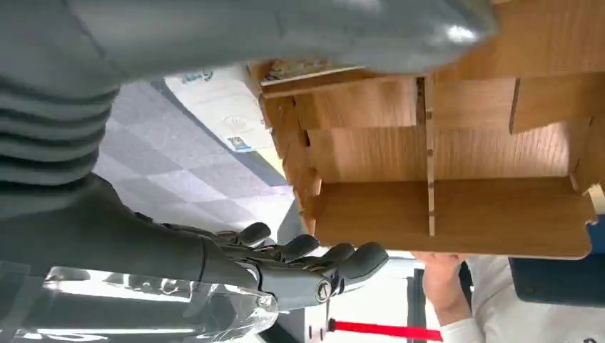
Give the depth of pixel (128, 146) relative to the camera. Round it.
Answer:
Approximately 209 cm
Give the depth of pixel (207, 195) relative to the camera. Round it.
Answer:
Approximately 266 cm
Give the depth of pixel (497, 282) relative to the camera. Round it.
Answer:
Approximately 81 cm
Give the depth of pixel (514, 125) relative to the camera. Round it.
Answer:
Approximately 20 cm
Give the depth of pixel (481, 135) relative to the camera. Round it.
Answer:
Approximately 22 cm
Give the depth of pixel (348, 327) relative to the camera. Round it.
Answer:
Approximately 156 cm
